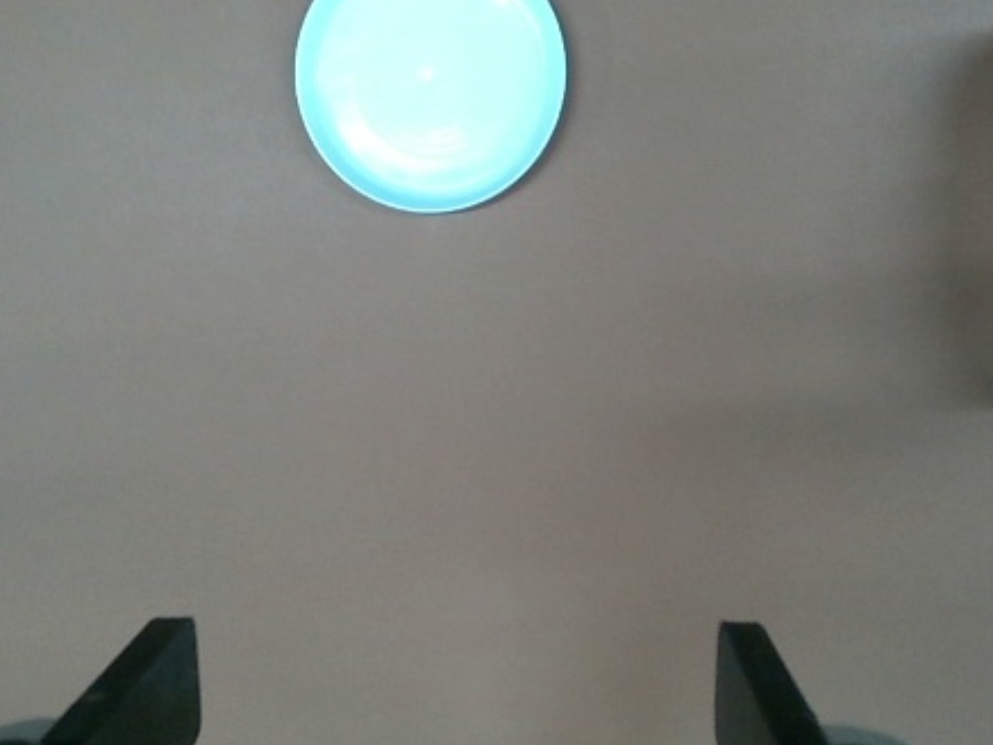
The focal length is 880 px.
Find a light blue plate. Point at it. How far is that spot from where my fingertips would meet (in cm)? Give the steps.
Where the fingertips would meet: at (456, 672), depth ≈ 16.4 cm
Light blue plate: at (430, 44), depth ≈ 60.2 cm
Forward = object depth - fingertip depth = 60.2 - 16.4 = 43.8 cm
Right of the fingertips ≈ -4.5 cm
Down from the fingertips ≈ -26.4 cm
Total distance = √(forward² + right² + down²) = √(43.8² + (-4.5)² + (-26.4)²) = 51.3 cm
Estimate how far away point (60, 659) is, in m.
0.702
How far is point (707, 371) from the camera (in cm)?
62.8
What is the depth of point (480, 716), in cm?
68.2
